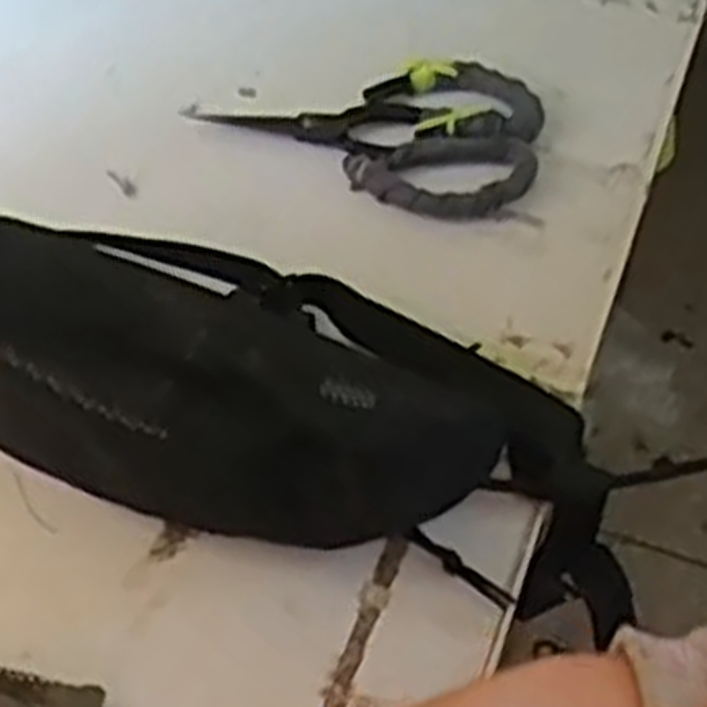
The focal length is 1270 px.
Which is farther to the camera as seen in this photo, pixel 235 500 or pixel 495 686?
pixel 235 500

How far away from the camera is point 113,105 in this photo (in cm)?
69.4

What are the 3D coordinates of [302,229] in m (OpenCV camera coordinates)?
(-0.025, -0.062, 0.631)

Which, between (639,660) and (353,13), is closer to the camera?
(639,660)

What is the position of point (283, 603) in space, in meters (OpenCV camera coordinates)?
(-0.029, 0.104, 0.535)

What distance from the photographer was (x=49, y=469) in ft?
1.829

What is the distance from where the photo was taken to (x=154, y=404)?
50.3 centimetres

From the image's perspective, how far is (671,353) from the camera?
1432 mm

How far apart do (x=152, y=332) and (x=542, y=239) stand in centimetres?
23.3

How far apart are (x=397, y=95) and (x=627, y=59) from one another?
0.135 metres

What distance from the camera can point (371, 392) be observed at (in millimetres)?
549

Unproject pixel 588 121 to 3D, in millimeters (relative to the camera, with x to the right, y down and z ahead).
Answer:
(127, -126, 687)

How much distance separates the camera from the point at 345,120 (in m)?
0.675

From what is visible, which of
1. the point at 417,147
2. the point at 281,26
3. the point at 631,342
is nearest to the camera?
the point at 417,147

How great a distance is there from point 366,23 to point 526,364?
24.9 cm

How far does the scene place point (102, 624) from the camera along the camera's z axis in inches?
20.76

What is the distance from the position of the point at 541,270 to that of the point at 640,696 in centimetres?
30.5

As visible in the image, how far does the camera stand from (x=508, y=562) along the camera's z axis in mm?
541

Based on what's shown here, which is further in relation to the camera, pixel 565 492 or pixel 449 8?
pixel 449 8

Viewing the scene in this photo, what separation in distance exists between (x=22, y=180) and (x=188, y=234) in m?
0.103

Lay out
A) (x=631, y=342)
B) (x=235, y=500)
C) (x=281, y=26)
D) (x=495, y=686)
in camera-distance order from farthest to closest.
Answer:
1. (x=631, y=342)
2. (x=281, y=26)
3. (x=235, y=500)
4. (x=495, y=686)

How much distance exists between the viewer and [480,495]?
54.8cm

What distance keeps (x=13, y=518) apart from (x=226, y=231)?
0.174m
